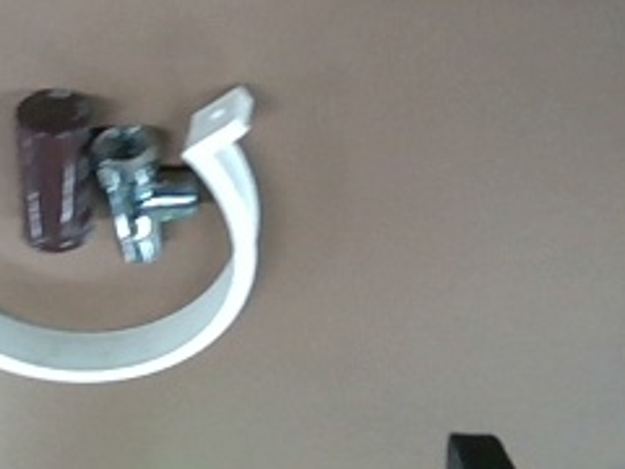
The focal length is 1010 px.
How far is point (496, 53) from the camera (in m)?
0.376
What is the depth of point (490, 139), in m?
0.397
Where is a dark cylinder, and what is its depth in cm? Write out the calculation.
Pixel: (55, 115)
Edges: (54, 89), (54, 251)
Size in the image = 251 - 89 = 162 px
Physical size ~ 6.6 cm
Distance = focal length * physical size / size in the image = 1010 * 6.6 / 162 = 41.1 cm
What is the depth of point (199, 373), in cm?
48.3
